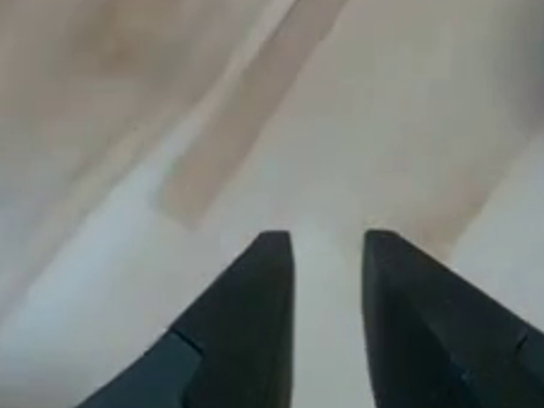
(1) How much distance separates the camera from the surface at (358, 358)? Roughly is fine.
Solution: approx. 25 centimetres
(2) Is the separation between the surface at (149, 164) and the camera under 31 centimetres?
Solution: yep
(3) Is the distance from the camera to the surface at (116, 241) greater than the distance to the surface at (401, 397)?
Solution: yep
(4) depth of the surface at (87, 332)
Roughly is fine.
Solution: approx. 23 centimetres
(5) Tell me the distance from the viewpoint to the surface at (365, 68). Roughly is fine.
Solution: approx. 23 centimetres
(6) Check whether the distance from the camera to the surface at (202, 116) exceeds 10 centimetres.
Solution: yep
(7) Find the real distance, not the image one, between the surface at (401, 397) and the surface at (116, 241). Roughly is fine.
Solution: approx. 15 centimetres
